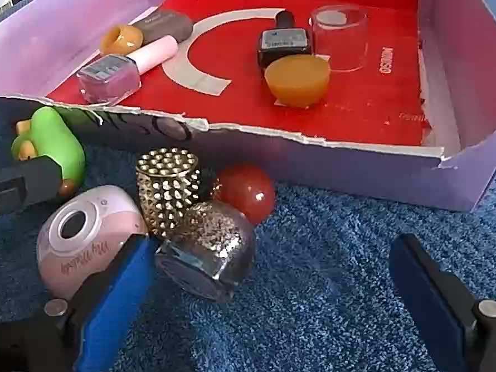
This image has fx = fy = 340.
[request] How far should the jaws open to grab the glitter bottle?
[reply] Approximately 2.9cm
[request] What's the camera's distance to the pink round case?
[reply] Approximately 10.7cm
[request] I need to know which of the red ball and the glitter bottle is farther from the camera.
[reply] The red ball
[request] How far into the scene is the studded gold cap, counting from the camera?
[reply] Approximately 12.5cm
